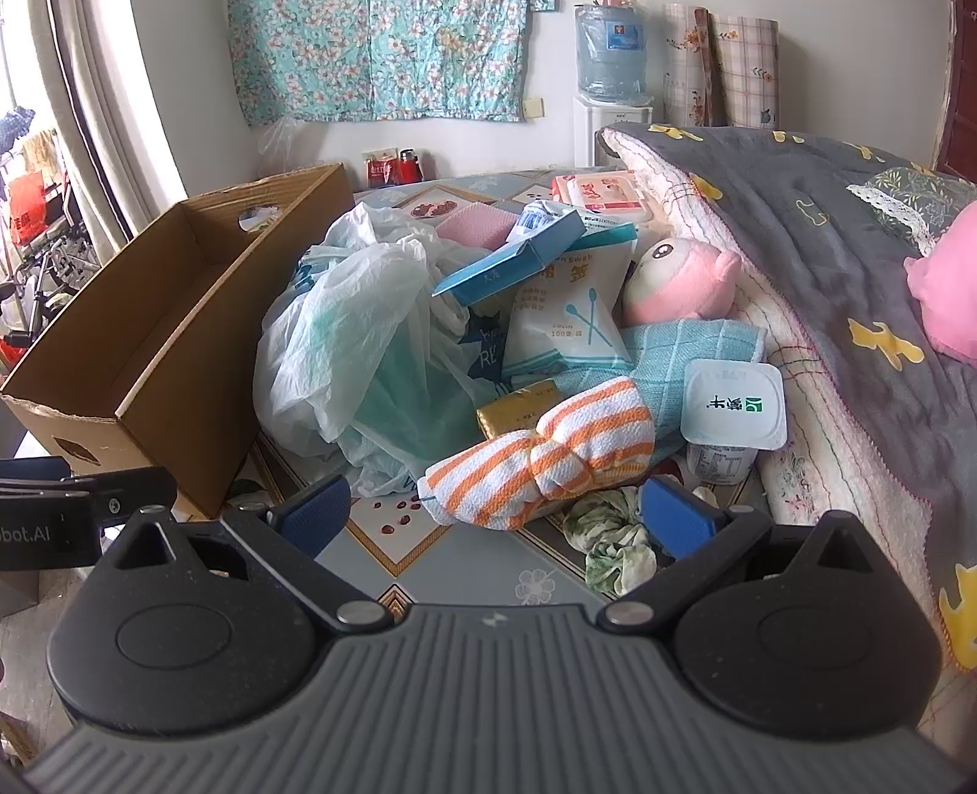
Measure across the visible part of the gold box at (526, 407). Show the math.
Physical span ≈ 5.7 cm
Endpoints: (479, 427), (561, 393)
Span in pixels = sqrt((561 - 479)^2 + (427 - 393)^2) = 89 px
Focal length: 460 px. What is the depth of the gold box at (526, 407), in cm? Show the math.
Distance from the camera = focal length * physical span / span in pixels = 460 * 5.7 / 89 = 29.5 cm
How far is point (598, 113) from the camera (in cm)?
149.8
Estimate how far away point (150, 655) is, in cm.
3.9
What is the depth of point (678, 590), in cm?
6.2
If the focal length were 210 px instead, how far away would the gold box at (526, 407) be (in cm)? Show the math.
Distance from the camera = focal length * physical span / span in pixels = 210 * 5.7 / 89 = 13.4 cm
